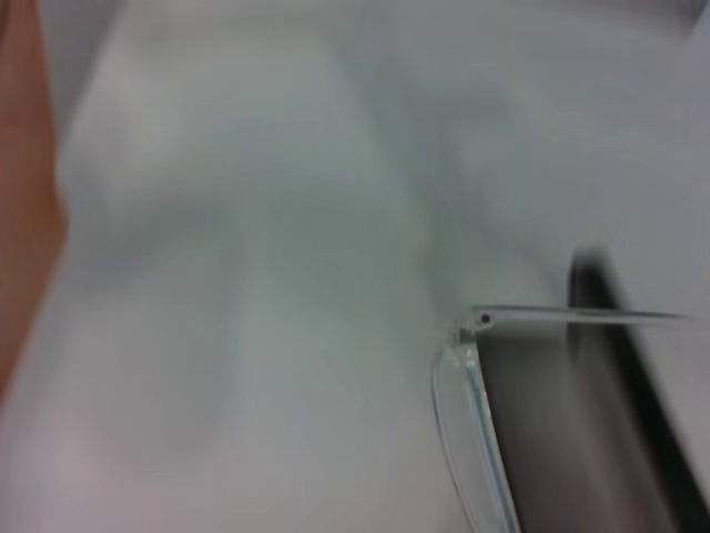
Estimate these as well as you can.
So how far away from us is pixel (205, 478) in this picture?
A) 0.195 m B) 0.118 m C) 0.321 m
C)
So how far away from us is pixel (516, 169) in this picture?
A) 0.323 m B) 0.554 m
B)
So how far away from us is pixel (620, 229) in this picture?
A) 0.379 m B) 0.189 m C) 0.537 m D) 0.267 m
C)
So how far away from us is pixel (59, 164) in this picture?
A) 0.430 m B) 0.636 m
A)
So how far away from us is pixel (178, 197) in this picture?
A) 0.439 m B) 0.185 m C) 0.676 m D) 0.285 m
A)
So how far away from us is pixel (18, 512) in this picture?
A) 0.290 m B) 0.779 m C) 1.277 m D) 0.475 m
A)
